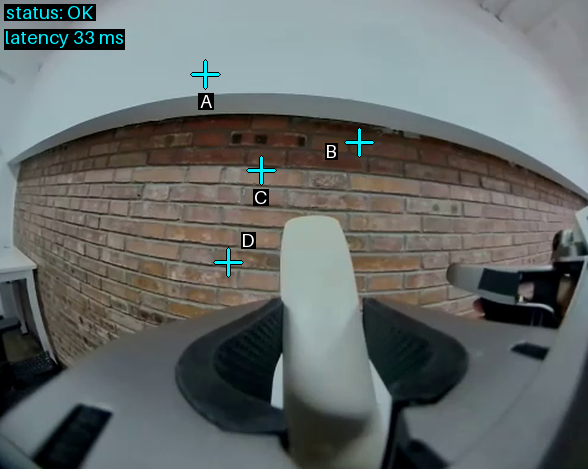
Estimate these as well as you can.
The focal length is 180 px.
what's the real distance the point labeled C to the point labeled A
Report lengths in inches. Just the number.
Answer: 12
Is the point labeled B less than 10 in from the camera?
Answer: No.
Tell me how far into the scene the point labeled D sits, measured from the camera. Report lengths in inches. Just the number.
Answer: 20
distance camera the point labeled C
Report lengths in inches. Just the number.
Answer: 20
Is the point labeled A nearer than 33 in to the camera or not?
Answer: Yes.
